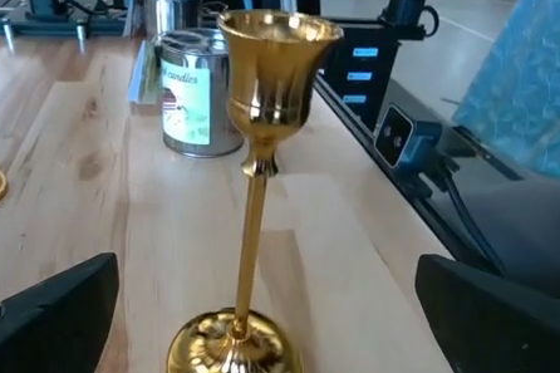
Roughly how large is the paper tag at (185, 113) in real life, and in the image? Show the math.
Physical size: about 6.3 cm
Endpoints: (185, 68), (185, 142)
Apparent size = 142 - 68 = 74 px
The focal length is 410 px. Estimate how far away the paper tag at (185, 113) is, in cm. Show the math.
Depth = focal length * physical size / apparent size = 410 * 6.3 / 74 = 34.9 cm
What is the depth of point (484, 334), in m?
0.081
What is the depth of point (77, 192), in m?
0.312
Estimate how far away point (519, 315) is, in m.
0.072
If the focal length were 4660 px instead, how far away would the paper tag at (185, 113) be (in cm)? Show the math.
Depth = focal length * physical size / apparent size = 4660 * 6.3 / 74 = 396.7 cm
